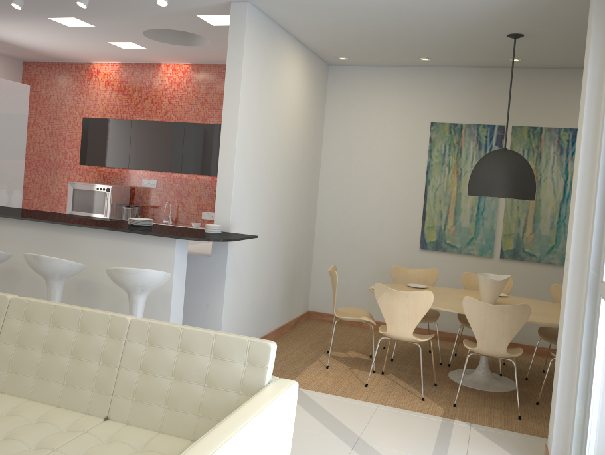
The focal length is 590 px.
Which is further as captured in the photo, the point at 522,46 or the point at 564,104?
the point at 564,104

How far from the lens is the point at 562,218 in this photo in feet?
21.3

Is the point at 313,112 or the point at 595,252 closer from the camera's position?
the point at 595,252

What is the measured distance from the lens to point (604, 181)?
3.40 metres

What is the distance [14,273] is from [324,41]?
3.74m

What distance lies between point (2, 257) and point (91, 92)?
14.5ft

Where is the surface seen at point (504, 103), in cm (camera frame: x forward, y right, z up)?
(664, 229, 141)

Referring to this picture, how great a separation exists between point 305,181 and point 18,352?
4.20 meters

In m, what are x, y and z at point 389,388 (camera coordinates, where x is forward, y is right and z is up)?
(5.13, 0.75, -1.38)

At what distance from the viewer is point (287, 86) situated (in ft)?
19.6

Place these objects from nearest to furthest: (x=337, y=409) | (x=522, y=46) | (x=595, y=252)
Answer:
(x=595, y=252) → (x=337, y=409) → (x=522, y=46)

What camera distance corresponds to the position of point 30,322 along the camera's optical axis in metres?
3.19

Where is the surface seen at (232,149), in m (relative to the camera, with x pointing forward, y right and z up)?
(5.02, -0.61, 0.67)

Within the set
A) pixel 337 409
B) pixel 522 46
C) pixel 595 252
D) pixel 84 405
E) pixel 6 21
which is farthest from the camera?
pixel 6 21

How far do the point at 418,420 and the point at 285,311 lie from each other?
2.49 meters

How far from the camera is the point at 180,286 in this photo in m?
4.67

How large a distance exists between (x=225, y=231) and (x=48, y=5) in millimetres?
2868

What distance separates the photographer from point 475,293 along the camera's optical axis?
6027 mm

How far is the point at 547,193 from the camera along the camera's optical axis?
6518 millimetres

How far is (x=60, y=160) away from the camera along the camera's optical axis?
8.64 meters

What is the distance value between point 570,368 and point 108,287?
11.1 ft

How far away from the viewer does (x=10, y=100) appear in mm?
6233

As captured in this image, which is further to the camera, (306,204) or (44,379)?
(306,204)
